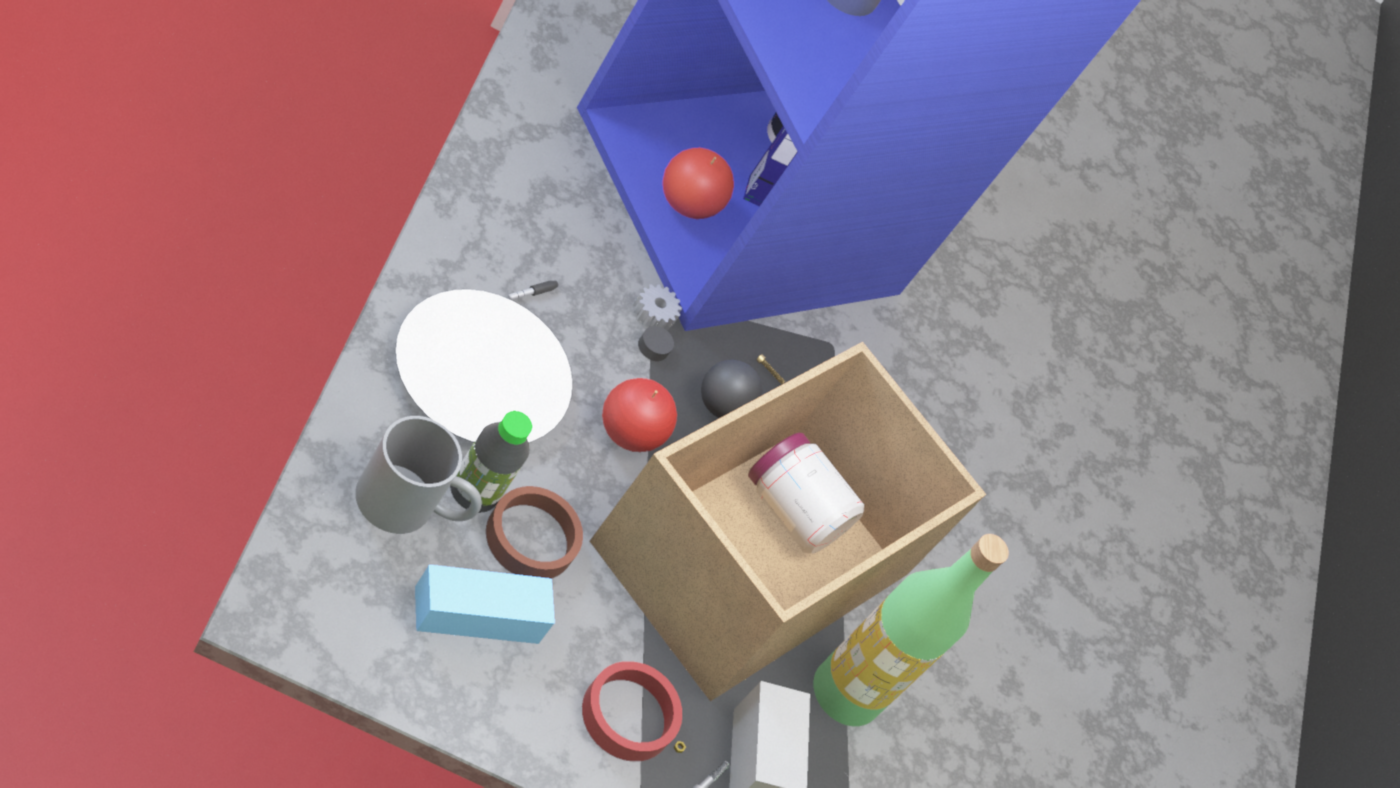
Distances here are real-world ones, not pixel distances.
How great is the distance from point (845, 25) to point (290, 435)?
1.222 meters

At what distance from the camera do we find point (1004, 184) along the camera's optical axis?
2.856 m

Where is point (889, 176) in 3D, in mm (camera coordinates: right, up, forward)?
(194, 223, 2399)

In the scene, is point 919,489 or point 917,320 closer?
point 919,489

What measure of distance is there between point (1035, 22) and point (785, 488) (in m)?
0.527

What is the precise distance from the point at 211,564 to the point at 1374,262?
1571 millimetres

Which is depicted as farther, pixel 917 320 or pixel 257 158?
pixel 257 158

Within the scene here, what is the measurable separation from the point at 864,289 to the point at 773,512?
34.4 cm

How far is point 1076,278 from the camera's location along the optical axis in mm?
2816

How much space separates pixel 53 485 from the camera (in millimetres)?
3099

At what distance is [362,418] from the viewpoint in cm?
229.1

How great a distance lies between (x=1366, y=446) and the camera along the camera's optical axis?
2749 mm

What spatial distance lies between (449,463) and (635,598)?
9.21 inches

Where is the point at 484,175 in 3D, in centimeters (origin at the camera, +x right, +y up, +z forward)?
(-23.3, 23.6, 252.5)

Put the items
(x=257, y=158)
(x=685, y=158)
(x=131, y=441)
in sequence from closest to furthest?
(x=685, y=158) → (x=131, y=441) → (x=257, y=158)

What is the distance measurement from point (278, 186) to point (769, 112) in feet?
3.482

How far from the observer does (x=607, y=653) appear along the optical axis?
225.9cm

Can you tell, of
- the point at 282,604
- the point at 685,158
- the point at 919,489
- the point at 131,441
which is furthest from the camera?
the point at 131,441

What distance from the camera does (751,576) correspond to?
2161 mm

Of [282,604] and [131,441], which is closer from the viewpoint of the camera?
[282,604]

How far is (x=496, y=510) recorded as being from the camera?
226.7 cm

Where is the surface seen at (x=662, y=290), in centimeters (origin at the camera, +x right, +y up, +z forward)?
(-4.0, 11.1, 251.1)

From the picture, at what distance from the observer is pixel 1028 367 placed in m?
2.702
